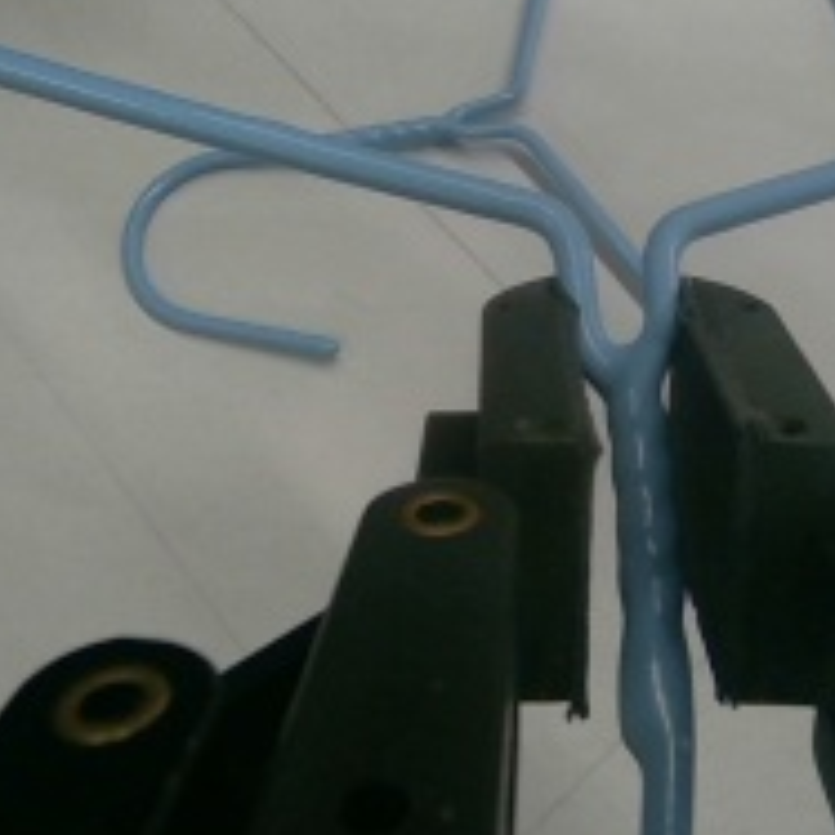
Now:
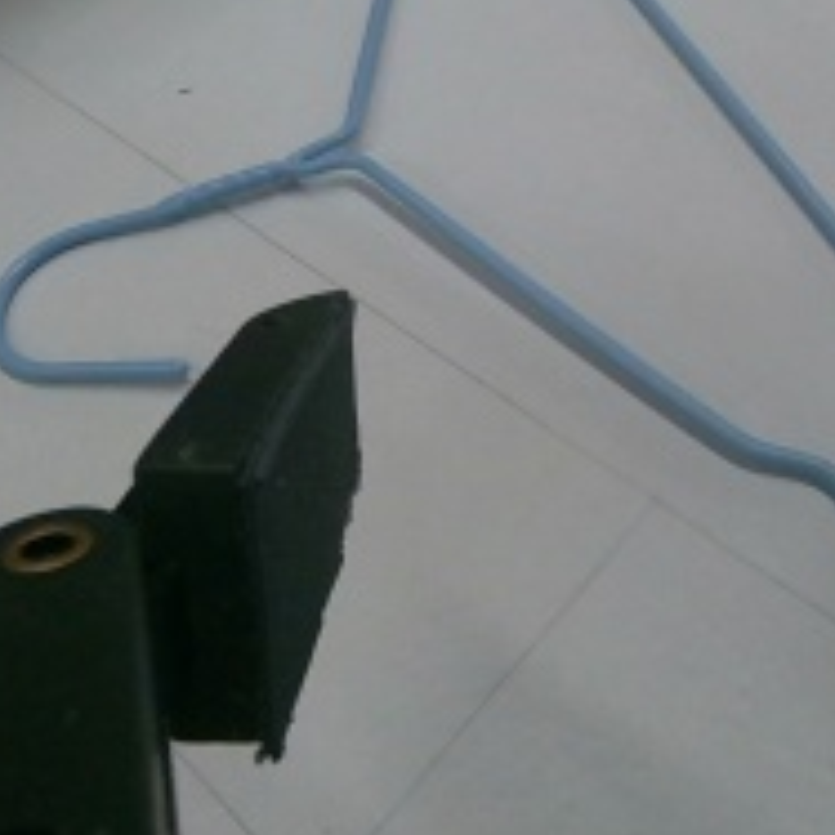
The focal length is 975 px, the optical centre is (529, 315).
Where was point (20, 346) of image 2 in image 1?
[159, 284]
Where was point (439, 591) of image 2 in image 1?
hidden
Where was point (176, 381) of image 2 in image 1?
[323, 355]
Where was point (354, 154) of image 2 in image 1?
[517, 120]
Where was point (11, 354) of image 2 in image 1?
[151, 293]
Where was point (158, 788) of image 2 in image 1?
on the gripper
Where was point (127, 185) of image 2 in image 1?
[269, 102]
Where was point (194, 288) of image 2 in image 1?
[340, 246]
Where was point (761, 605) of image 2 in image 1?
out of view
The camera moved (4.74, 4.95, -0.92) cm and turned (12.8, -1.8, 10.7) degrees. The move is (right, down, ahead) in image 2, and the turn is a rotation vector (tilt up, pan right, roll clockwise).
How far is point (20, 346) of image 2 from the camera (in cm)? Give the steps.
In image 1: (159, 284)
Lens distortion: small
Without the rotation = (159, 284) rotated by (-12.8, 1.8, -10.7) degrees = (206, 570)
Disparity in y = 570 - 346 = 224 px
Pixels from centre = 570 - 315 = 255 px
Depth = (focal length * move down - pixels from centre * move ahead) / disparity = (975 * 4.95 - 255 * (-0.92)) / 224 = (4826.25 - (-234.6)) / 224 = 5060.85 / 224 = 22.6 cm
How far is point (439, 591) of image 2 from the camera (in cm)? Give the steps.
In image 1: hidden, so can't triangulate
Estimated depth ≈ 18.6 cm
